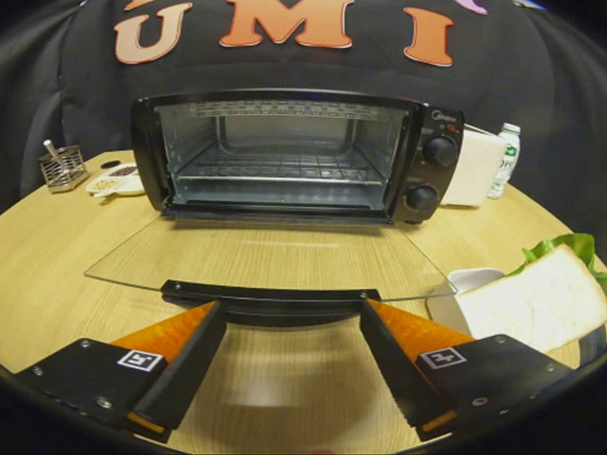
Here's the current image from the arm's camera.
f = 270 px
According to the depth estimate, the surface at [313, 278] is 26.3 cm from the camera.
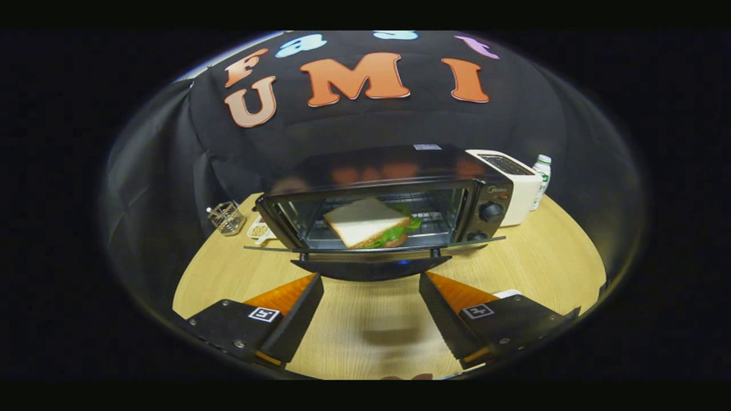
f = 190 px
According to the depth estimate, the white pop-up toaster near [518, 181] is 26.1 cm from the camera.
